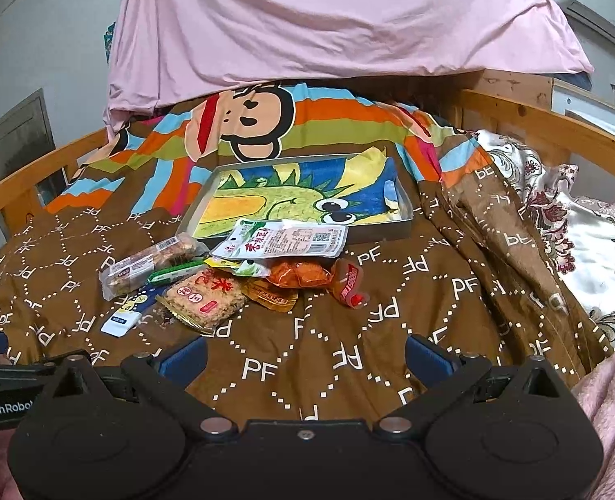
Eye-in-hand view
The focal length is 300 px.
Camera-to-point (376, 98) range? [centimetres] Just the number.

80.4

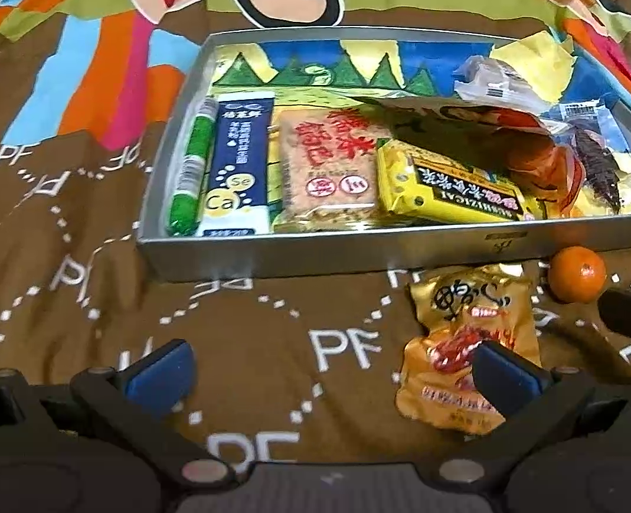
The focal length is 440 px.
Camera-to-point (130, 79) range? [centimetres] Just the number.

31.2

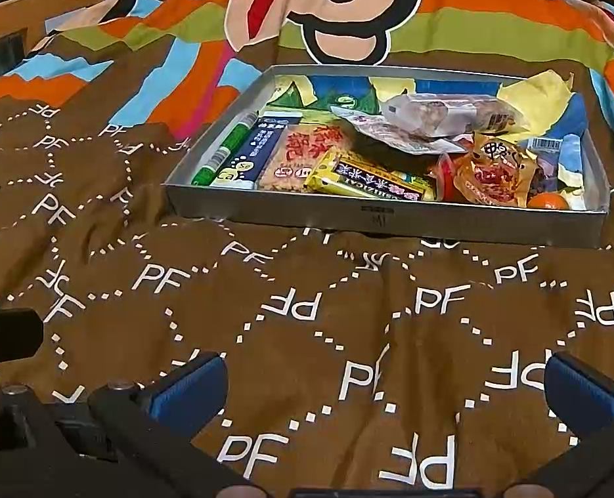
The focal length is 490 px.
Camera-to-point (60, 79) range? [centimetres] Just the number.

53.1

